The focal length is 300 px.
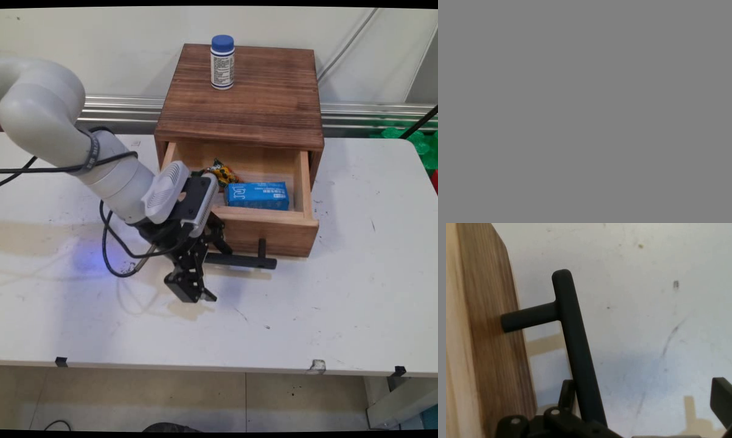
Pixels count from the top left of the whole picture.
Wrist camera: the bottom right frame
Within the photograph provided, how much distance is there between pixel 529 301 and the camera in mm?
286

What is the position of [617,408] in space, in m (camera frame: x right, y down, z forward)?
(0.023, 0.064, 0.249)

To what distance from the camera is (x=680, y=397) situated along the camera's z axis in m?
0.245

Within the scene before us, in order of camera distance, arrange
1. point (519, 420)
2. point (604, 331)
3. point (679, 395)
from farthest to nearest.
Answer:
point (604, 331)
point (679, 395)
point (519, 420)

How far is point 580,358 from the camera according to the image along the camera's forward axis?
0.179 meters

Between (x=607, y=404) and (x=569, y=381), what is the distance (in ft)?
0.276

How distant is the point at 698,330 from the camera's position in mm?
259

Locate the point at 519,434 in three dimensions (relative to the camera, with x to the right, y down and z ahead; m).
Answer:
(-0.025, 0.038, 0.110)

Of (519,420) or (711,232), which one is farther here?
(711,232)

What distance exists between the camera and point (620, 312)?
0.892 ft

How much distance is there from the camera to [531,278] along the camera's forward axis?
293 mm

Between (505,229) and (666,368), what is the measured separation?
0.209 metres

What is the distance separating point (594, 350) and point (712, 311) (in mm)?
105

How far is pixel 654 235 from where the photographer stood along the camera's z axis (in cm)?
28.9

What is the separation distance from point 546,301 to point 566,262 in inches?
1.68

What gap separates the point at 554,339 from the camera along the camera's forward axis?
273 mm

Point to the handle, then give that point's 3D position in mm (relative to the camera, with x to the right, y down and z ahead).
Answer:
(576, 359), at (-7, 17, 179)

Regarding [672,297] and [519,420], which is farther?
[672,297]
